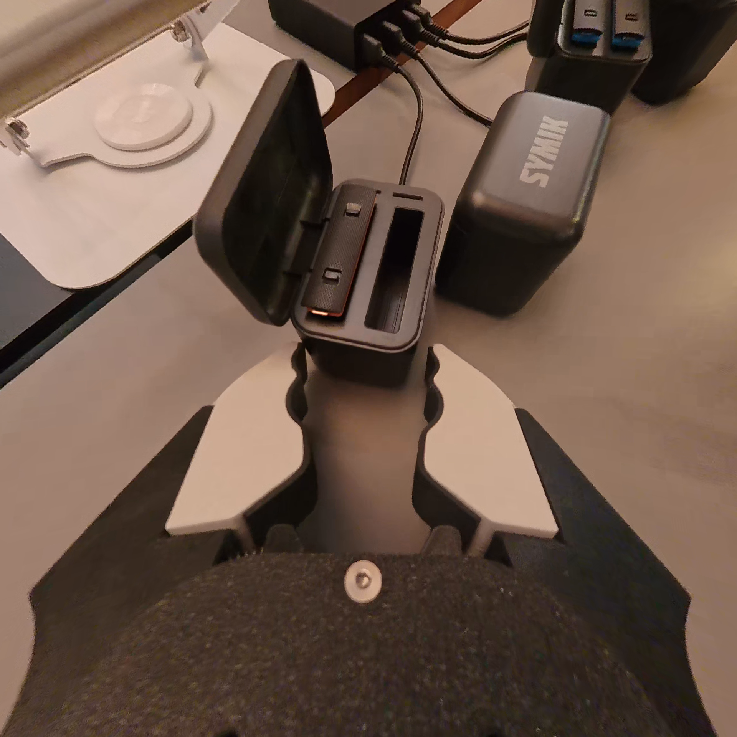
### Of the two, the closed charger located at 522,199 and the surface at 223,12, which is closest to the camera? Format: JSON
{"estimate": "closed charger located at 522,199"}

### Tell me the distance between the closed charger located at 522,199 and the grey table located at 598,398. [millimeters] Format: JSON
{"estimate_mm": 100}

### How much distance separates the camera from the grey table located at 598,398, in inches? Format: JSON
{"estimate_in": 5.8}

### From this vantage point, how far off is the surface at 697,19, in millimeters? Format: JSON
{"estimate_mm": 174}

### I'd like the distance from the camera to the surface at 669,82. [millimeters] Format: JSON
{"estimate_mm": 201}

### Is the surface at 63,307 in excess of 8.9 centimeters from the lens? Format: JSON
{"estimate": true}

